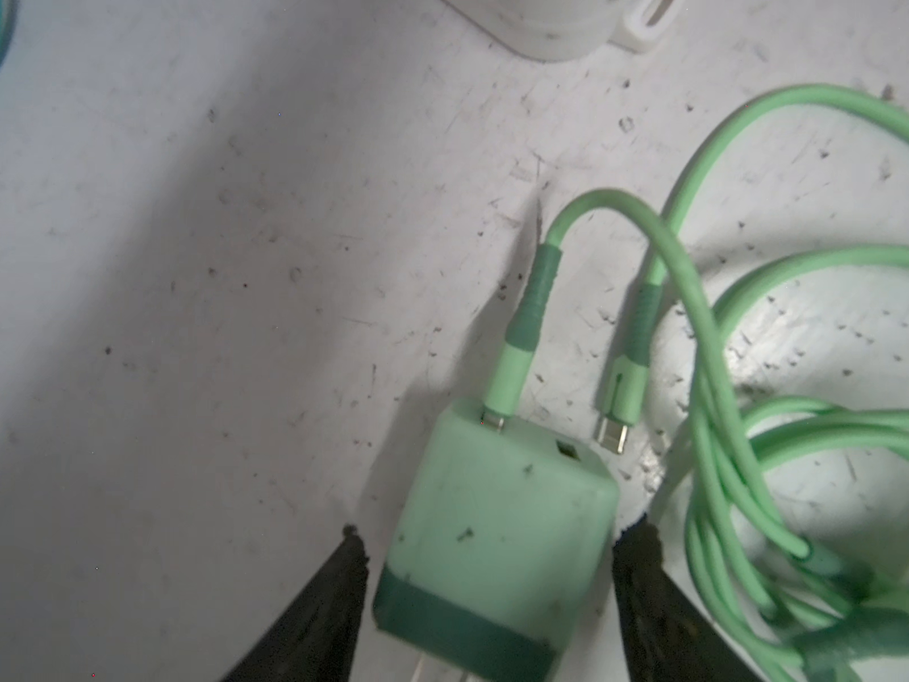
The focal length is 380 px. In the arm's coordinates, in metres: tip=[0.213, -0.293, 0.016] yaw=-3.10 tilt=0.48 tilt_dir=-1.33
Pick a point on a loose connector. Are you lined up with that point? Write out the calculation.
Loose connector: pixel (611, 433)
Going straight down, the gripper lands at: (482, 554)
Gap right in the image ≈ 0.032 m
Gap up in the image ≈ 0.027 m
Image right, in the arm's axes = (cos(yaw), sin(yaw)) = (cos(-3.10), sin(-3.10)) = (-0.999, -0.042)
Image up, in the arm's axes = (-sin(yaw), cos(yaw)) = (0.042, -0.999)
Move = gap right · image right + gap up · image up = 0.032 · (-0.999, -0.042) + 0.027 · (0.042, -0.999) = (-0.031, -0.028) m
Goal = tip + move = (0.213, -0.293) + (-0.031, -0.028) = (0.182, -0.321) m
Length of the move = √((-0.031)² + (-0.028)²) = 0.042 m
Lined up (within 0.02 m)? 0.042 ≥ 0.02, so no
